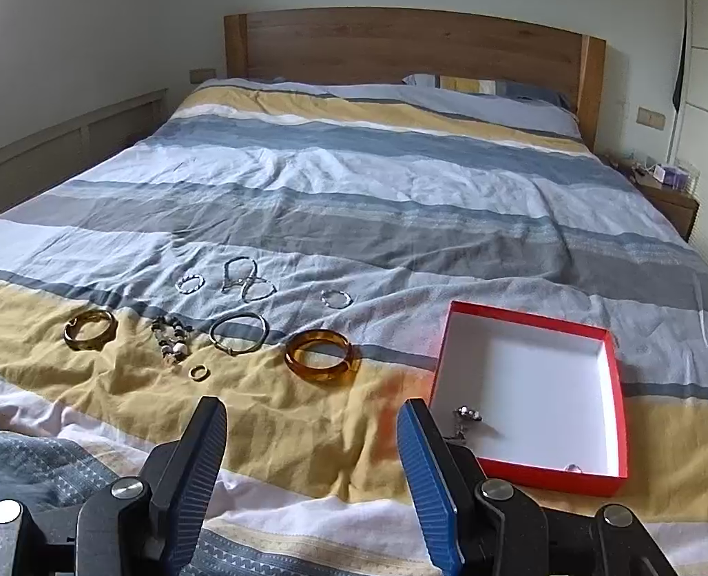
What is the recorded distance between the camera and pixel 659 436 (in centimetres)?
35.6

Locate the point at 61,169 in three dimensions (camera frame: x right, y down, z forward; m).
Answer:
(-1.286, -0.546, 1.514)

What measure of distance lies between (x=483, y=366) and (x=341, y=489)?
0.712ft

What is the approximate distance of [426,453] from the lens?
0.094 m

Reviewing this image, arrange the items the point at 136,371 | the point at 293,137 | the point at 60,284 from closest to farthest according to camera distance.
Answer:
the point at 136,371 < the point at 60,284 < the point at 293,137

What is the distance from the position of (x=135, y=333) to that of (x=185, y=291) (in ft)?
0.338

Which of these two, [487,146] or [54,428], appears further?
[487,146]

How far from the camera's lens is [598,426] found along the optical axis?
0.384 meters

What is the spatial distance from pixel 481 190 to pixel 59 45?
1.778 metres

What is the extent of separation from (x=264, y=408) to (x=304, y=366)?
82 millimetres

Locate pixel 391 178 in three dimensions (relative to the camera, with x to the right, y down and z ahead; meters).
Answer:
(0.089, -0.251, 0.958)

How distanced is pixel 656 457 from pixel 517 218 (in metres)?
0.551

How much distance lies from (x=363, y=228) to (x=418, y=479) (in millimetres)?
654

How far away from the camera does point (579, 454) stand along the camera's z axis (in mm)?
361

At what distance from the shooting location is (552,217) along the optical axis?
2.640 ft

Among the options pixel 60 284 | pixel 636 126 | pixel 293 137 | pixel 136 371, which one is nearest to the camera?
pixel 136 371

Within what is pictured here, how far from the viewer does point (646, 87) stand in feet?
5.128

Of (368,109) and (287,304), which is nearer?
(287,304)

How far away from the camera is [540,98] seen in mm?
1620

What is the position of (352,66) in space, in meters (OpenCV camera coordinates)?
(0.015, -1.047, 1.823)

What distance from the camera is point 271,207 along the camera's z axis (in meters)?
0.794

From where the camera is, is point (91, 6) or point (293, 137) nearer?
point (293, 137)

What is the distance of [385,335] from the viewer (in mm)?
500
